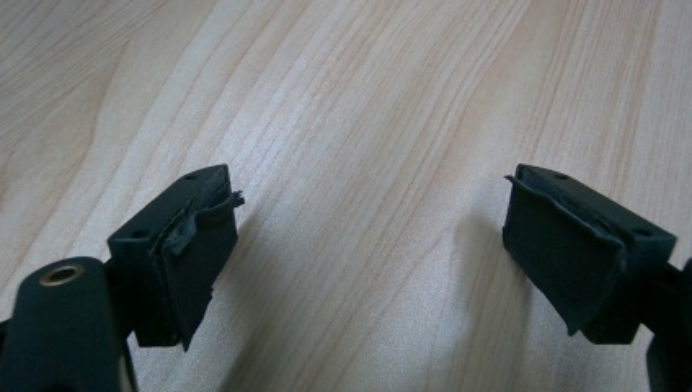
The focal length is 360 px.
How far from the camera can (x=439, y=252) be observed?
0.326 feet

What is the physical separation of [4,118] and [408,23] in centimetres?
14.6

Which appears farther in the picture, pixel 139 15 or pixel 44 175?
pixel 139 15

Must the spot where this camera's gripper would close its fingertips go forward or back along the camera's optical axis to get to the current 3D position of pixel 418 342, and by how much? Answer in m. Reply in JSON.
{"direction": "back", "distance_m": 0.022}

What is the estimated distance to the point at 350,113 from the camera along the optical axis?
0.119 metres

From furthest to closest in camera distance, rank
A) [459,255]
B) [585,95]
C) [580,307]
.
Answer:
[585,95], [459,255], [580,307]

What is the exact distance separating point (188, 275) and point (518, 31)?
14.2 centimetres

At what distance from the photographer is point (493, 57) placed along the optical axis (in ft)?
0.427

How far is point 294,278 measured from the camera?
0.096 metres

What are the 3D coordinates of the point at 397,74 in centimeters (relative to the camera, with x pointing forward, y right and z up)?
(12.7, 1.8, 4.4)

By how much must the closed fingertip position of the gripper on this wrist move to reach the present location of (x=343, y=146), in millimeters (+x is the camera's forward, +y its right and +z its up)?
(2, -11, 18)

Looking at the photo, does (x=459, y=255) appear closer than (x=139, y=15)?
Yes

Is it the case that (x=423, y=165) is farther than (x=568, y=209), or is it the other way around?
(x=423, y=165)

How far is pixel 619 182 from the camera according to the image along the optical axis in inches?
4.29

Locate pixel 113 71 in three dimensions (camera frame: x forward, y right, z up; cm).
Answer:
(12.7, -8.4, 4.5)

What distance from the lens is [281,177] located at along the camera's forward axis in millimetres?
109

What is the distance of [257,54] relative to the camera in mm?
130

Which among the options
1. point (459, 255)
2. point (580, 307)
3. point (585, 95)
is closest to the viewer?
point (580, 307)

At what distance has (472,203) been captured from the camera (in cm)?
10.6

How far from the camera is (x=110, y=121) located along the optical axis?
4.62 inches

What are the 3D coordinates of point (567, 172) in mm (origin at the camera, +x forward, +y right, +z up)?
(111, 69, 8)

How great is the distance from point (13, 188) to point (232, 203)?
0.077 meters

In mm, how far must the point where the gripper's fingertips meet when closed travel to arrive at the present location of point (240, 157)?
45

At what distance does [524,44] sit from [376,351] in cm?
12.2

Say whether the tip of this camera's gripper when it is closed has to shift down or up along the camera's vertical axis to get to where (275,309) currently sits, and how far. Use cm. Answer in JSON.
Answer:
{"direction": "down", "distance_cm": 2.8}

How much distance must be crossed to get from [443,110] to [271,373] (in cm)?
9.5

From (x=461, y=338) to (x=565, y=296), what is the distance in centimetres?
3.0
